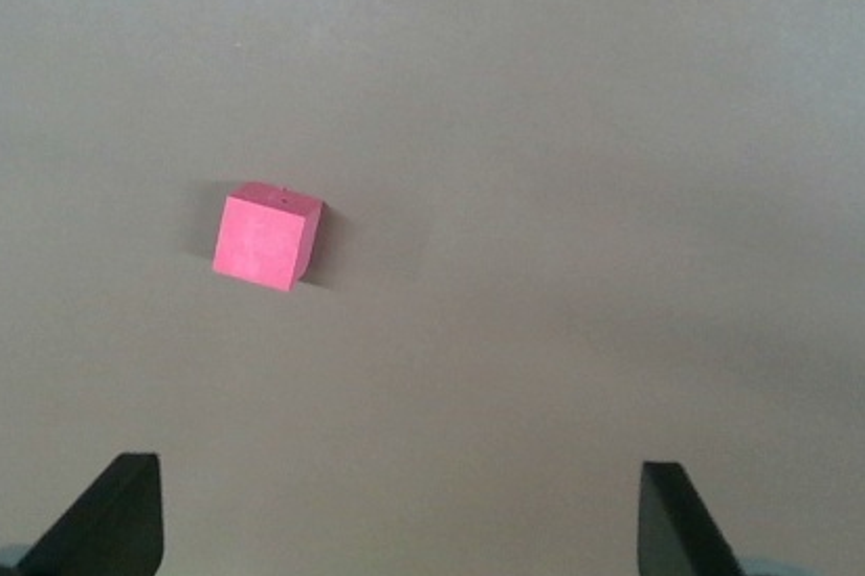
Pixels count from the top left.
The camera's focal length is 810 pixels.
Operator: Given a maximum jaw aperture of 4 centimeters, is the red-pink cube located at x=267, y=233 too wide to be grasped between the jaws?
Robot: Yes
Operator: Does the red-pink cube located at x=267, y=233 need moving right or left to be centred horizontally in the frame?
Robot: Right
